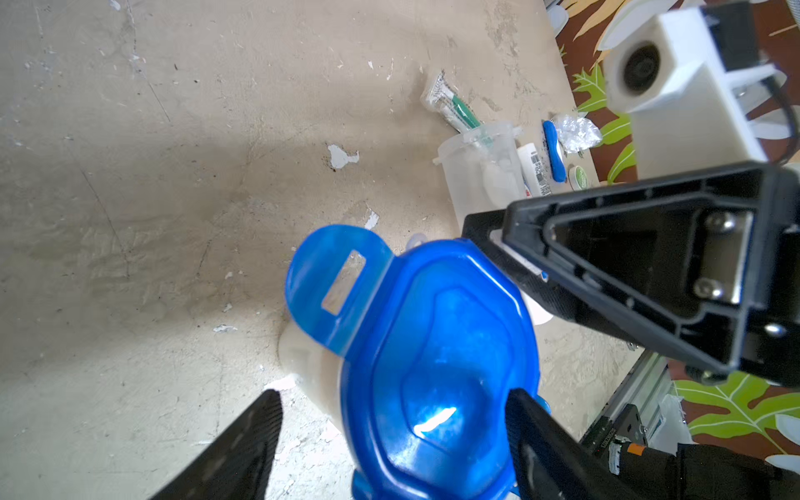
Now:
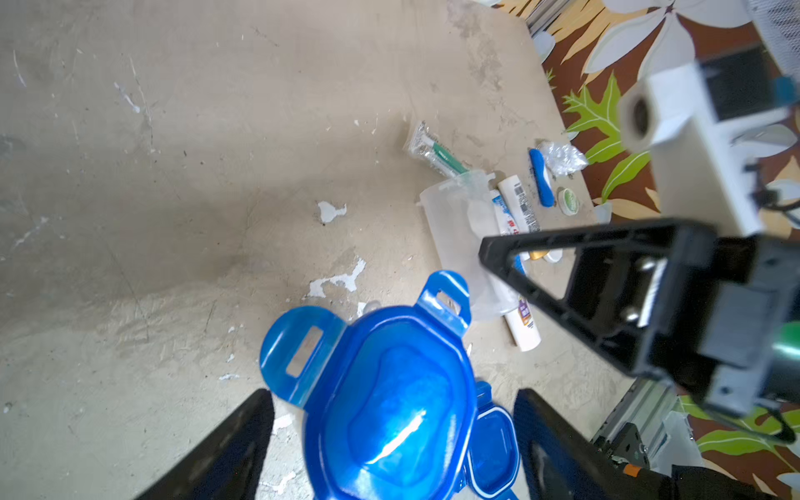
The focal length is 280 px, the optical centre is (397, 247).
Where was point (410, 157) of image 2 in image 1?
[426, 110]
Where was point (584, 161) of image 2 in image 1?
[598, 137]
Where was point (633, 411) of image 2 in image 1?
[633, 393]
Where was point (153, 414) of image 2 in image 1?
[133, 365]
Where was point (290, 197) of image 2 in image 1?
[297, 135]
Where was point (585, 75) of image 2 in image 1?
[598, 52]
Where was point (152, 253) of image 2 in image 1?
[134, 177]
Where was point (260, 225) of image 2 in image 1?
[263, 162]
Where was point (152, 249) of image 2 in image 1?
[134, 172]
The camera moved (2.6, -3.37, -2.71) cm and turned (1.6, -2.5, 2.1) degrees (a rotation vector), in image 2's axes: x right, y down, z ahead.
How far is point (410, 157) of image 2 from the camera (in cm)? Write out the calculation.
In image 1: (426, 110)
Lens distortion: small, but non-square pixels can throw off triangulation
Depth by eye ≈ 35.4 cm
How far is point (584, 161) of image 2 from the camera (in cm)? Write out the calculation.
In image 1: (598, 137)
Lens distortion: small
With the camera's turn undone = (598, 137) rotated by (-1.6, 2.5, -2.1) degrees = (611, 135)
Shift in x = 611 - 584 = 27 px
Pixels from centre = 611 - 397 = 214 px
Depth = (focal length · move right - pixels from centre · move ahead) / shift = (280 · 2.6 - 214 · (-2.71)) / 27 = (728 - (-579.94)) / 27 = 1307.94 / 27 = 48.4 cm
